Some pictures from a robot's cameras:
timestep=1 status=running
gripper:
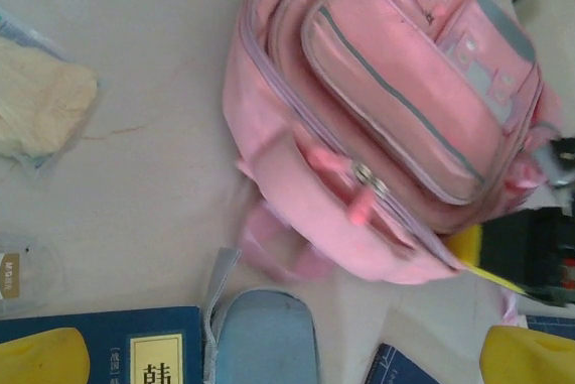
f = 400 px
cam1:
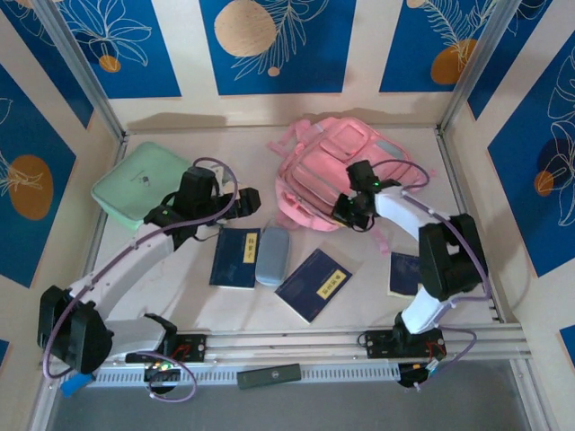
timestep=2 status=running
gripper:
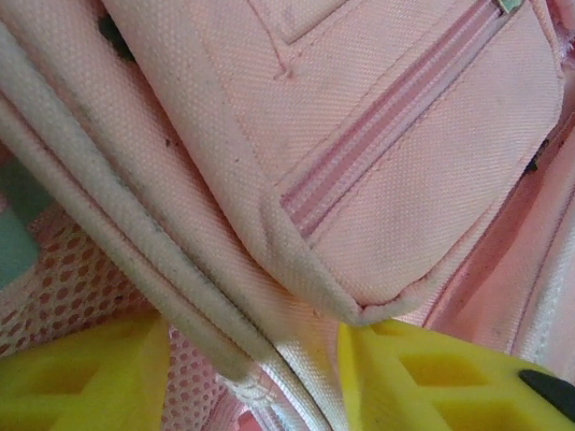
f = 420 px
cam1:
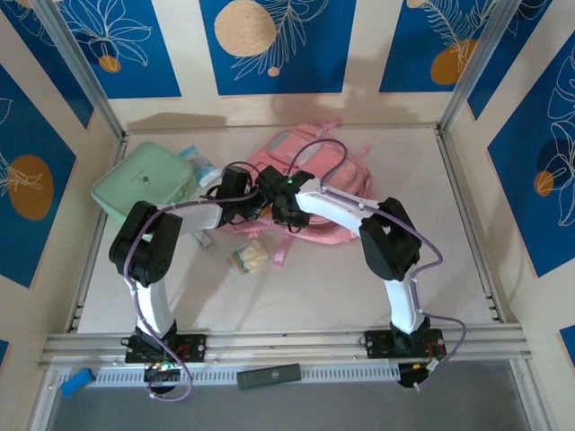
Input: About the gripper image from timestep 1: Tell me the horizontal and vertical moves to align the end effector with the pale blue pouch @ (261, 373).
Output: 0.5 inches left and 5.1 inches down.
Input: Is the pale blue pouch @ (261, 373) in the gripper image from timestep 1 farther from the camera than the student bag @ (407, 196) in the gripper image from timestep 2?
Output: Yes.
